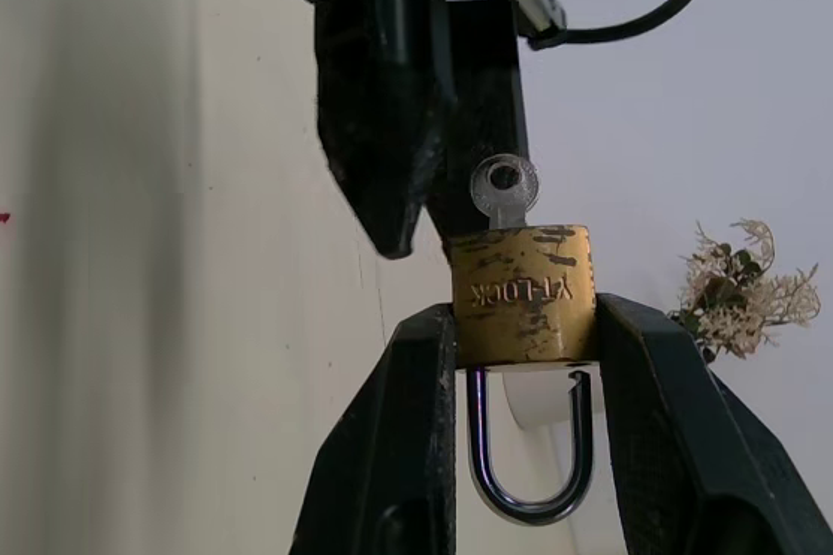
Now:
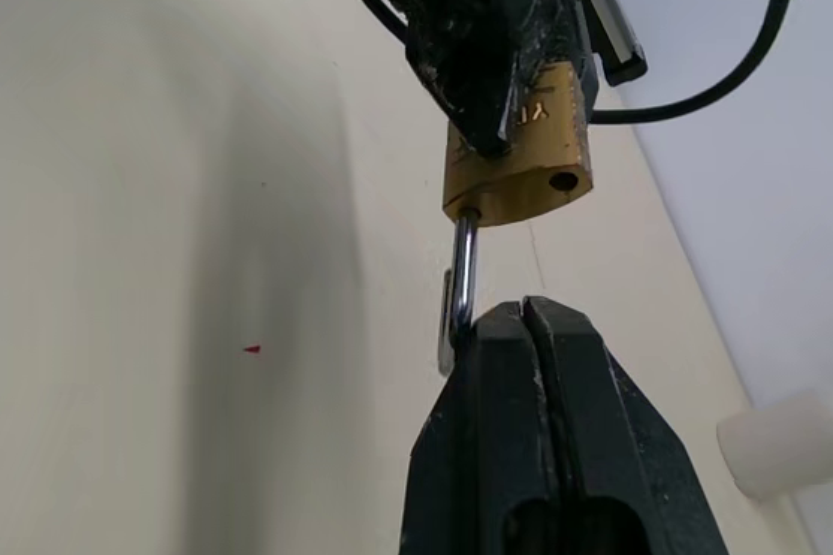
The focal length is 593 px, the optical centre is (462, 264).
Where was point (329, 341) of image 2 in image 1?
[123, 222]
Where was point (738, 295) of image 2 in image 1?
hidden
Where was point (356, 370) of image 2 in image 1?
[155, 262]
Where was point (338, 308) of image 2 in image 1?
[140, 183]
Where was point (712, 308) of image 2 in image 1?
hidden
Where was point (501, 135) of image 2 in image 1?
moved
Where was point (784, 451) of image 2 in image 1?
[557, 387]
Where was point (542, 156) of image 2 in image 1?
moved
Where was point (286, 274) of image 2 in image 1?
[71, 124]
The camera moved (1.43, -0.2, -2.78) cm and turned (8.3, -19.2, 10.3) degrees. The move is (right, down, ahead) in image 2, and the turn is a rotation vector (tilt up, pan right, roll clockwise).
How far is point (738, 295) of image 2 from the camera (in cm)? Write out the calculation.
Same point in image 1: hidden, so can't triangulate
Estimated depth ≈ 70.6 cm
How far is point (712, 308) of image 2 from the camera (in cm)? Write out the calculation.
Same point in image 1: hidden, so can't triangulate
Estimated depth ≈ 72.4 cm
